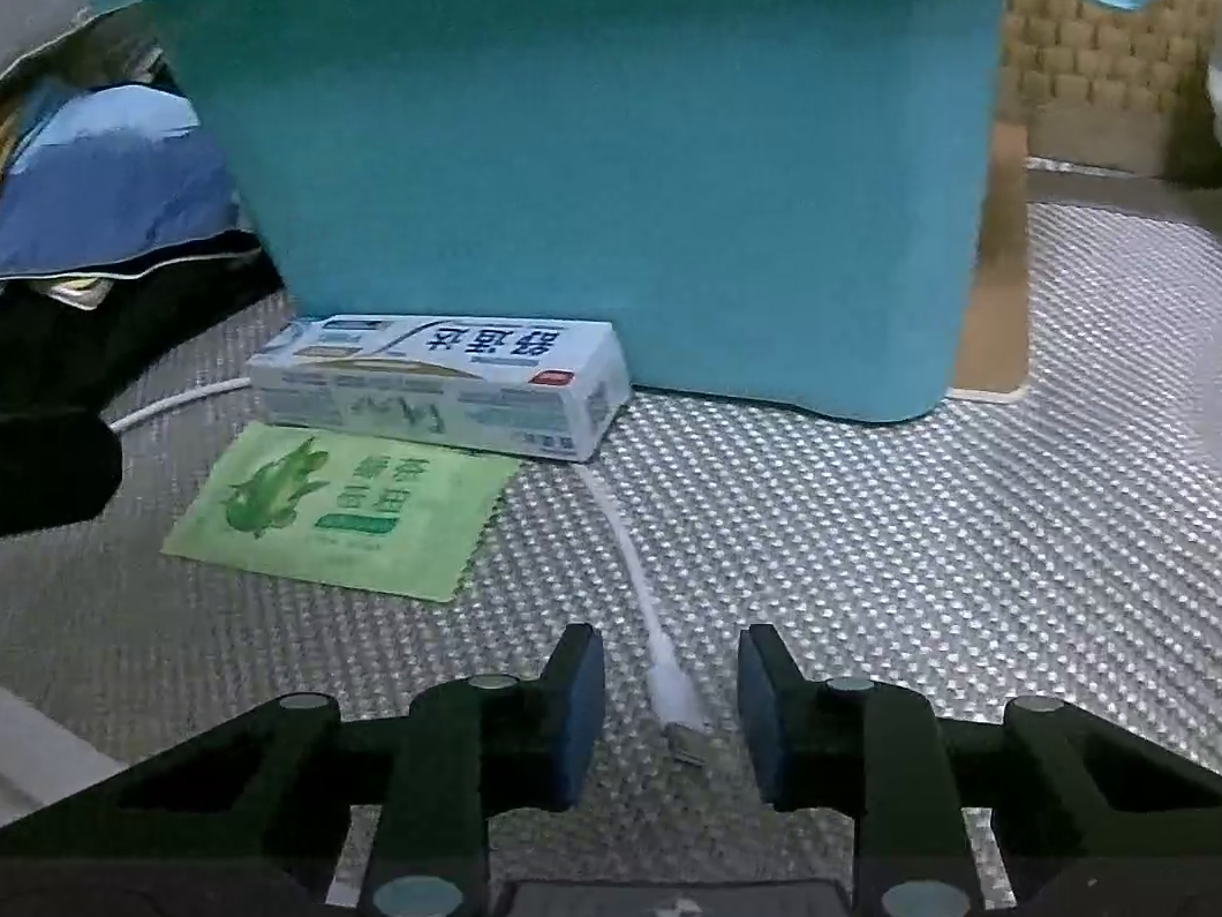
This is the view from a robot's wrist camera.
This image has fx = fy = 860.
Would the white toothpaste box @ (529, 386) turn out narrow enough for fingers spreading to 6 cm? Write 1 for yes and 0 for no.
1
one word, left or right: which side of the white toothpaste box @ (529, 386) is the green sachet on in the picture?
left
